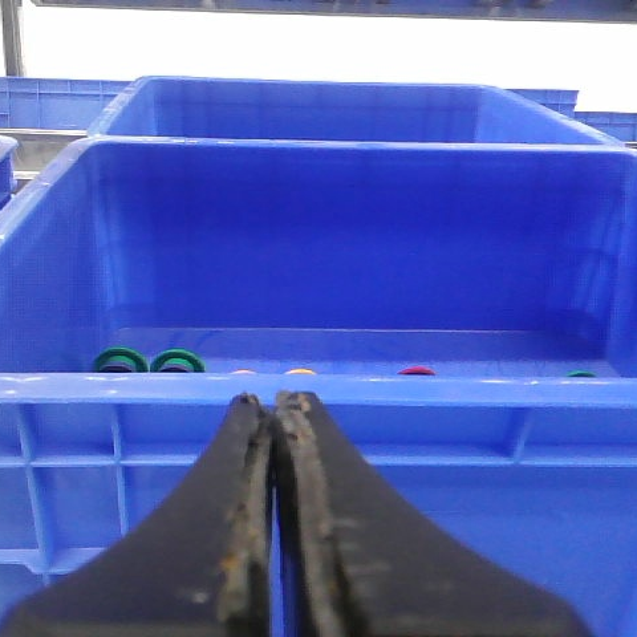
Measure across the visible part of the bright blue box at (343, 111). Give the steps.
Real size ≈ 43.1 cm
Opposite edges: (110, 105), (565, 117)
Size in pixels = √((565 − 110)² + (117 − 105)²) = 455 px
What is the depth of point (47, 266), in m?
0.367
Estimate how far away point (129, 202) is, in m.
0.494
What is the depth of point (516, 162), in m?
0.492
